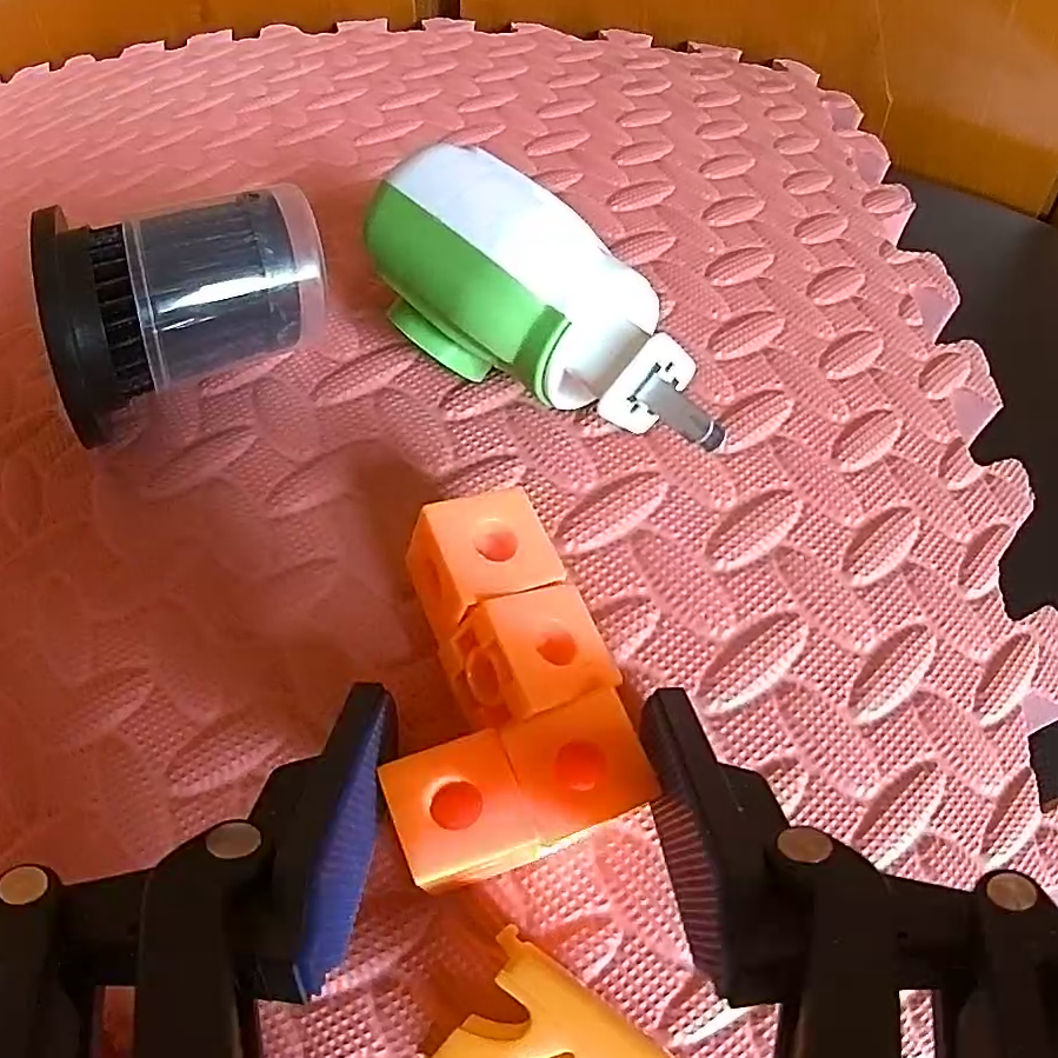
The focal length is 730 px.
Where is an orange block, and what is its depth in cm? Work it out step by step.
Position in the image: (477, 547)
Edge pixels: (412, 583), (538, 520)
Apparent size = √((538 − 412)² + (583 − 520)²) = 141 px
Physical size ≈ 2.6 cm
Depth = focal length × physical size ÷ apparent size = 730 × 2.6 ÷ 141 = 13.5 cm
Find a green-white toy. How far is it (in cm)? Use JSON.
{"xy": [504, 277], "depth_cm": 13.0}
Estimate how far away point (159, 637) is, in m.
0.133
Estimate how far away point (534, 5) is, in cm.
30.5
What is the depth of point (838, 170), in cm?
24.2
